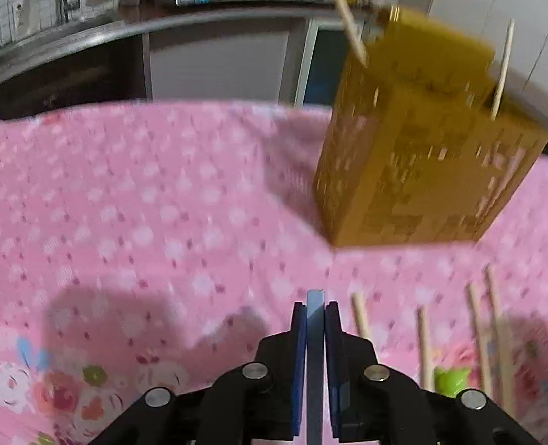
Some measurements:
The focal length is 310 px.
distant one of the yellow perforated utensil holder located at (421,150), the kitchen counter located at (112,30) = The kitchen counter.
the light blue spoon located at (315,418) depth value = 0.102 metres.
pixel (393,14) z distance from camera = 0.167 metres.
